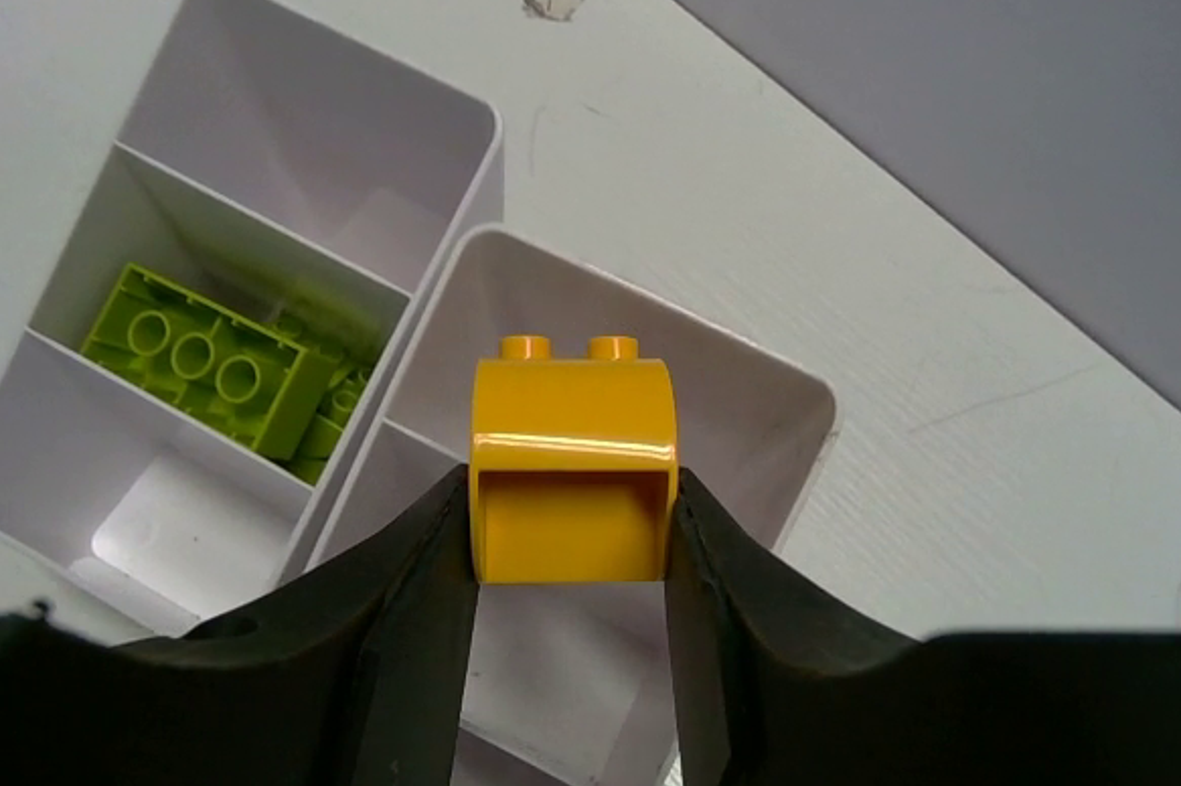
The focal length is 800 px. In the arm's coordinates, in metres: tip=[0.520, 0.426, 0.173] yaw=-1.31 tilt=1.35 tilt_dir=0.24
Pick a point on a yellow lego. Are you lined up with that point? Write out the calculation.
Yellow lego: at (574, 466)
Going straight down, the gripper lands at: (574, 487)
Gap right in the image ~ -0.001 m
Gap up in the image ~ -0.006 m (measured in the arm's xy plane; from this camera angle, the point appears above the landing spot)
Image right, in the arm's axes = (cos(yaw), sin(yaw)) = (cos(-1.31), sin(-1.31)) = (0.258, -0.966)
Image up, in the arm's axes = (-sin(yaw), cos(yaw)) = (0.966, 0.258)
Move = gap right * image right + gap up * image up = -0.001 * (0.258, -0.966) + (-0.006) * (0.966, 0.258) = (-0.006, -0.001) m
Target = tip + move = (0.520, 0.426) + (-0.006, -0.001) = (0.514, 0.425) m
Distance to move = sqrt((-0.006)**2 + (-0.001)**2) = 0.006 m
Lined up (within 0.02 m)? 0.006 < 0.02, so yes
